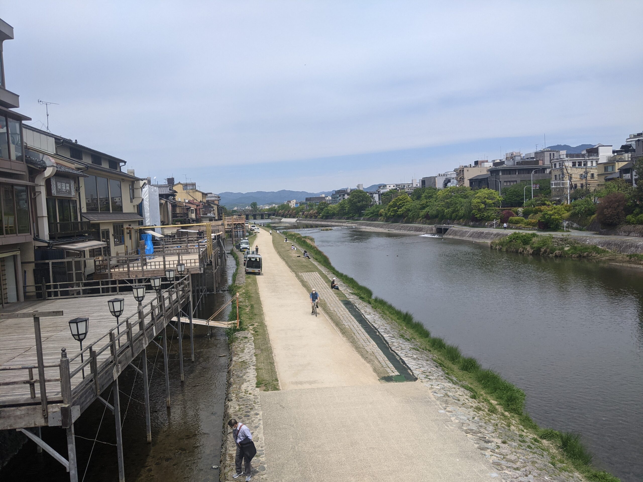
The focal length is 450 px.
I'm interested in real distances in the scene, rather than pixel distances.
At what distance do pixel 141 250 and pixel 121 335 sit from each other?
890 inches

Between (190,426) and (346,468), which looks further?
(190,426)

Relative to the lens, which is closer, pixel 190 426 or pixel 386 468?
pixel 386 468

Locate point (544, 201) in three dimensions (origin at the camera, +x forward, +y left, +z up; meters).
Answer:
(76.31, -38.26, 6.74)

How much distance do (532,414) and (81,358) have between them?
1357 centimetres

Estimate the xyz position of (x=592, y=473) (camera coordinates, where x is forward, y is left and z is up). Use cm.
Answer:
(1115, -678, -582)

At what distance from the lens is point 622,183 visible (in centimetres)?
6331

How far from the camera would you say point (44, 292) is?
18.0 meters

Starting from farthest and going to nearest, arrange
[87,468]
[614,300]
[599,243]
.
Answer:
[599,243]
[614,300]
[87,468]

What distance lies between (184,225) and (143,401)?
61.5ft

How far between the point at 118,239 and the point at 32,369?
73.3ft

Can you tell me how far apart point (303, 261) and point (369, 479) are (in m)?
35.9

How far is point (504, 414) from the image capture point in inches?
551

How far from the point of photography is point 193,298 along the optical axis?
97.1ft

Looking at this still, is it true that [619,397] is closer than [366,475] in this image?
No

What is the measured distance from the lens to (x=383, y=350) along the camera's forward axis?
18266mm

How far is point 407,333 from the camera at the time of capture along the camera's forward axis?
74.5 feet

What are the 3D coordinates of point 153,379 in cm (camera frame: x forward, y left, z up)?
(1780, 671, -556)

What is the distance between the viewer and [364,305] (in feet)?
88.1

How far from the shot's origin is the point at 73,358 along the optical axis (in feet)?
28.3

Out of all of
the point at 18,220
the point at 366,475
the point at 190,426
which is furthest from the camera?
the point at 18,220

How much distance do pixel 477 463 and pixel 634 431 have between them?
23.5 feet

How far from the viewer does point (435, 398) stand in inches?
535
